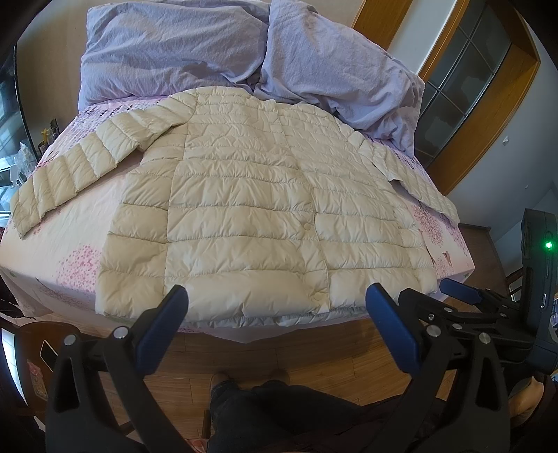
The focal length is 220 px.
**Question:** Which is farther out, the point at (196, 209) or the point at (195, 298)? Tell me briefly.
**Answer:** The point at (196, 209) sits farther back.

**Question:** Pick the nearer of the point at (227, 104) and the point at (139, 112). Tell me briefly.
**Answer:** The point at (139, 112) sits closer.

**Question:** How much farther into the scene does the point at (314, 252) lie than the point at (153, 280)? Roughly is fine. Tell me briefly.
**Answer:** Around 8cm deeper.

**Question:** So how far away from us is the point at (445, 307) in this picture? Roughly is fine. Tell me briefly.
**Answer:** I'd say 11cm.

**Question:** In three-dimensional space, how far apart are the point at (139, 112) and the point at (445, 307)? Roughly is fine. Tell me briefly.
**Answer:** I get 56cm.

